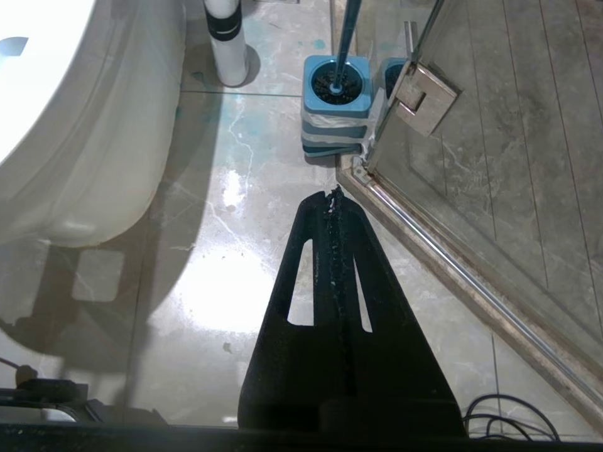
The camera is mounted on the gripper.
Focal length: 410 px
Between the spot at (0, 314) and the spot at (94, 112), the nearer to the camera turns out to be the spot at (94, 112).
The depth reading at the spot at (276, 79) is 30.9 inches.
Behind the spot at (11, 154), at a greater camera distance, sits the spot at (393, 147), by 12.4 inches.
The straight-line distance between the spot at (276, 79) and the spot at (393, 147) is 13.1 inches.
